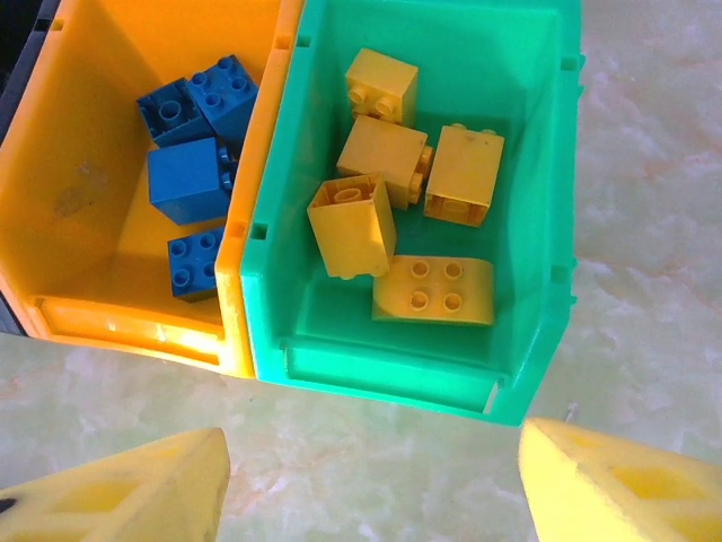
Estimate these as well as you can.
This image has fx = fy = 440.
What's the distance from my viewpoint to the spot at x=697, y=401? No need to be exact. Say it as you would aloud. twenty-one centimetres
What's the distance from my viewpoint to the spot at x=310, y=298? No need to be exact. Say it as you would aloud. twenty-four centimetres
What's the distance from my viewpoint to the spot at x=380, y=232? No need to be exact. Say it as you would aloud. twenty centimetres
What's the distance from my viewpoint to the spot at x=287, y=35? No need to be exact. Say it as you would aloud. nineteen centimetres
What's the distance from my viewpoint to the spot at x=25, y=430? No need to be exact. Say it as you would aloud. twenty-four centimetres
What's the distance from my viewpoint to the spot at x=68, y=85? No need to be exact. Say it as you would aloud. twenty-one centimetres
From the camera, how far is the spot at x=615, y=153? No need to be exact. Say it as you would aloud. twenty-five centimetres
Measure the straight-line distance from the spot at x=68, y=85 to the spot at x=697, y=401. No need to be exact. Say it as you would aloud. thirty-four centimetres
